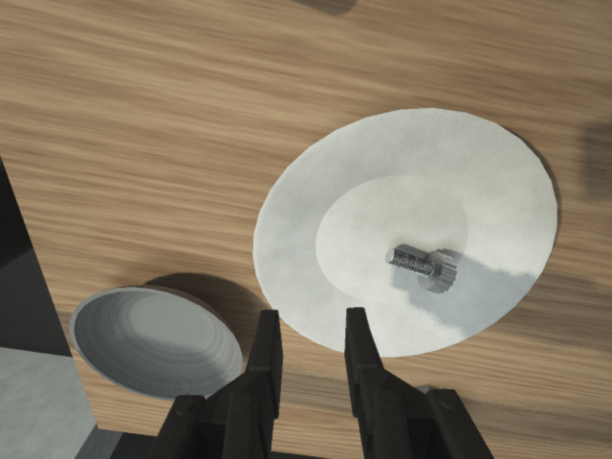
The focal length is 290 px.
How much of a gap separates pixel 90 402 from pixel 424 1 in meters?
0.42

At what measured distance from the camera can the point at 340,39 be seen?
0.13 meters

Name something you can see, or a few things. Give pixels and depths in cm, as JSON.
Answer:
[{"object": "plate", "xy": [409, 208], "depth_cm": 16.7}, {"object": "bowl", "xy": [156, 341], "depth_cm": 23.3}, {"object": "bolt", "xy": [431, 269], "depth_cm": 16.8}]

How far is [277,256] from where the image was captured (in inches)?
6.80

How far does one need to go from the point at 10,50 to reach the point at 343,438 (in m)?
0.40

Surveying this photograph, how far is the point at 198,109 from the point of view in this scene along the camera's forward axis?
14.8 centimetres

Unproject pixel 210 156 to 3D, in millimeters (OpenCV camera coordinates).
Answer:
(-53, -41, 160)

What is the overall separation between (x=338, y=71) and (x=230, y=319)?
0.608ft

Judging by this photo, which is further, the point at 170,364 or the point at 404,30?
the point at 170,364

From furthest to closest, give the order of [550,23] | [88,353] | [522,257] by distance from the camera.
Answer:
1. [88,353]
2. [522,257]
3. [550,23]

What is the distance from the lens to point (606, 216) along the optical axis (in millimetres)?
169

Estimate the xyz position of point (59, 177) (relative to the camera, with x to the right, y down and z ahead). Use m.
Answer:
(-0.146, -0.031, 0.170)

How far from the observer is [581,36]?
12.7 centimetres

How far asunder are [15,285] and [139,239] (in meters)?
1.37

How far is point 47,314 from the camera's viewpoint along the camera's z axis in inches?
46.13

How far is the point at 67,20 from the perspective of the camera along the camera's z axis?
0.13 metres

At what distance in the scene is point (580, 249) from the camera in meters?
0.18

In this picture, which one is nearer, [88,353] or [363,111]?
[363,111]
